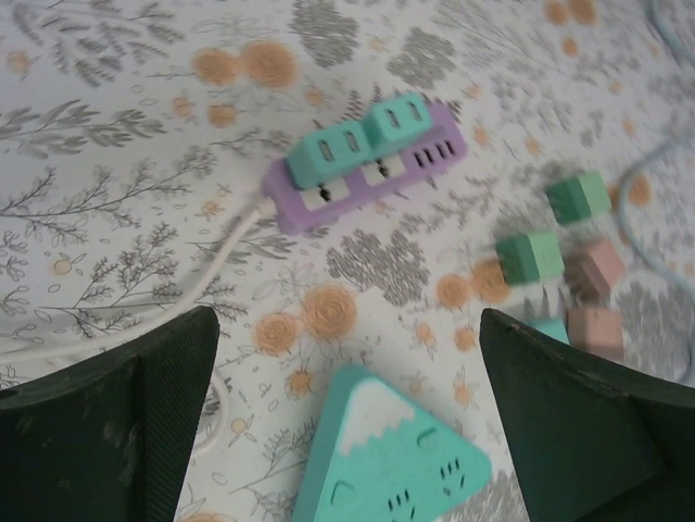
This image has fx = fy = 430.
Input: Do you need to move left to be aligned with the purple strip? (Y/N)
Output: N
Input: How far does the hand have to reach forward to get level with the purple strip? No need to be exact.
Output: 21 centimeters
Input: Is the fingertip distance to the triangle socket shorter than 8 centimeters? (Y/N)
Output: N
